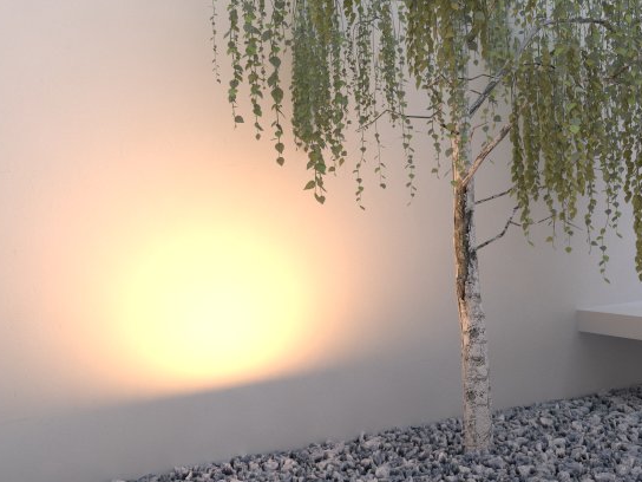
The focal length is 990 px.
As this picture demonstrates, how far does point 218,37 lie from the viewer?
399 cm

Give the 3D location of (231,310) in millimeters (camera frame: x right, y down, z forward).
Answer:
(-328, 272, 4008)

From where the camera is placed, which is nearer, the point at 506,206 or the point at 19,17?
the point at 19,17

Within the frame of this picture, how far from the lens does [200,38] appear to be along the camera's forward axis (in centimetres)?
396

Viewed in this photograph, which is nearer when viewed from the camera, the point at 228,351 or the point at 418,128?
the point at 228,351

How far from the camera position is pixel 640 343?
4.66m

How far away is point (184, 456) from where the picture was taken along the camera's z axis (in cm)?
395

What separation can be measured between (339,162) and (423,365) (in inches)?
40.4

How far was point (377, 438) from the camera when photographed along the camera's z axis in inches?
159

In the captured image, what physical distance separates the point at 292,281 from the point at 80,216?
83cm

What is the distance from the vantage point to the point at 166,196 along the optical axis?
12.9 feet

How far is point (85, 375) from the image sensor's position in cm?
384

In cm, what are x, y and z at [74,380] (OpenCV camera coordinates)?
(-86, 51, 382)

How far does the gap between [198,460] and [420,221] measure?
1310 mm

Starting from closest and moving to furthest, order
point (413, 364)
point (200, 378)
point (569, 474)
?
point (569, 474), point (200, 378), point (413, 364)

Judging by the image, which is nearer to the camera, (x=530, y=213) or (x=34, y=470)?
(x=34, y=470)

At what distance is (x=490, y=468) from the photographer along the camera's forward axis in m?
3.41

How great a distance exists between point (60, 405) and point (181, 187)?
0.90 metres

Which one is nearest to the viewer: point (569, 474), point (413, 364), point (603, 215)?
point (569, 474)

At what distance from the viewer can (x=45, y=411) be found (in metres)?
3.79

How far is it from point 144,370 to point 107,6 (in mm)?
1345

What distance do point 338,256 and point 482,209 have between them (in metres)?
0.70

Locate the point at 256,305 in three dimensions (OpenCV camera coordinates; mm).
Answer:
(-236, 257, 4040)
